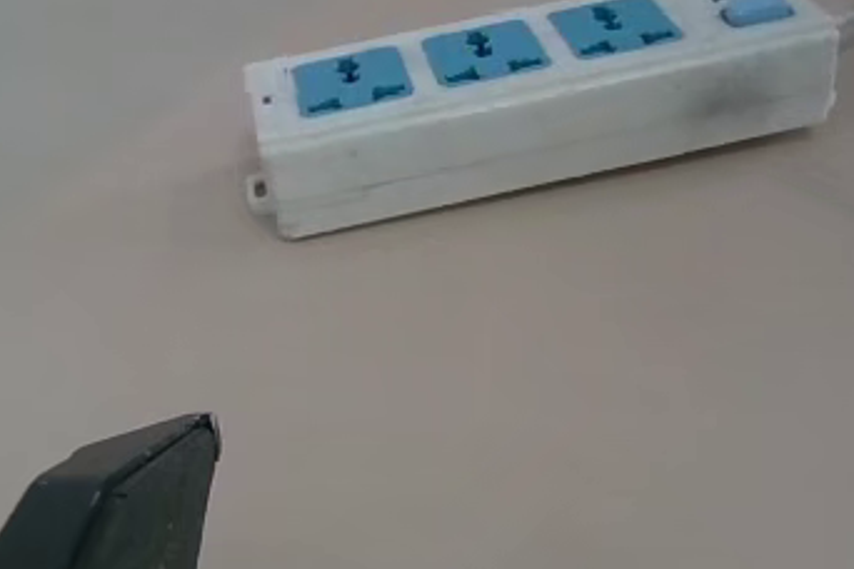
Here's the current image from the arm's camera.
What size is the power strip at (560, 91) along its longest edge? Reply in plain English. Answer: The overall length of the power strip at (560, 91) works out to 17.8 centimeters.
What distance separates the power strip at (560, 91) from the blue switch at (755, 8)? Reply in plain English. Answer: The power strip at (560, 91) and the blue switch at (755, 8) are 6.9 centimeters apart.
